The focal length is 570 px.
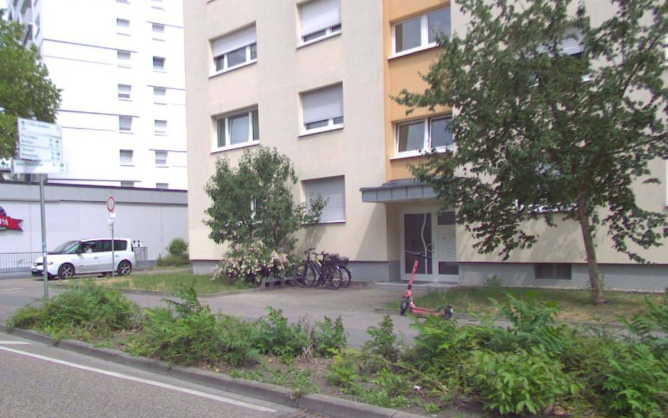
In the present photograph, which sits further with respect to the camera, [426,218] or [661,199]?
[426,218]

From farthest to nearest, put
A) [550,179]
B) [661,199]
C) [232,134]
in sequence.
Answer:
[232,134], [661,199], [550,179]

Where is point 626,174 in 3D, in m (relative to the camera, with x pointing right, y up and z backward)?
(4.70, 0.52, -10.19)

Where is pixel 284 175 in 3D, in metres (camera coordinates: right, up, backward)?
(-1.51, 0.95, -16.79)

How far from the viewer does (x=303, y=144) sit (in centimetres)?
1817

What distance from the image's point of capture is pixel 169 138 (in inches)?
1959

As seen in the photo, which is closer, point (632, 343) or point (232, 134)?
point (632, 343)

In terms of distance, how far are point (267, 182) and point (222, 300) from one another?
13.2 ft

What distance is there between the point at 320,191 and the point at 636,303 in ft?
30.7

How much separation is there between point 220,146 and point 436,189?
987 cm

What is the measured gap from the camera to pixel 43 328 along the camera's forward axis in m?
9.42

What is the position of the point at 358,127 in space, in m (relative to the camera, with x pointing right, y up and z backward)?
(0.66, 2.29, -16.96)

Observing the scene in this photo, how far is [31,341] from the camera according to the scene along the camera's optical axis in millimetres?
9106

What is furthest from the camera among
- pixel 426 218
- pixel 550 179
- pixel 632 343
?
pixel 426 218

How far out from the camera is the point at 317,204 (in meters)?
17.7

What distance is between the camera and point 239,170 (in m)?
16.5

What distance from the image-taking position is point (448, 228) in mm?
16065

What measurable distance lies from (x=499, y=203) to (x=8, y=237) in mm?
23048

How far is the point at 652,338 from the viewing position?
519 cm

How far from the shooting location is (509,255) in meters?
11.8

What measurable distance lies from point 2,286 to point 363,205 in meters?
16.5

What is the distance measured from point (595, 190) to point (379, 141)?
6.75 metres

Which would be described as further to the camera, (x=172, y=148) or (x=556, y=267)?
(x=172, y=148)
